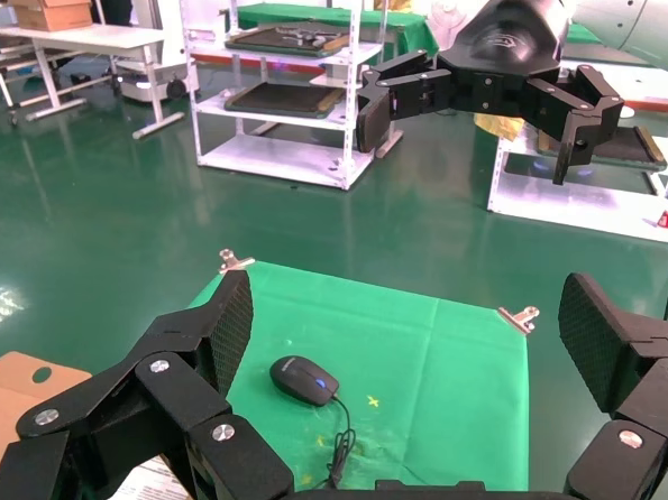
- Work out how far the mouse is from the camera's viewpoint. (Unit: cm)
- Roughly 73.6 centimeters.
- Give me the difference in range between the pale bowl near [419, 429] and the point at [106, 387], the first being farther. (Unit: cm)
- I don't see a pale bowl.
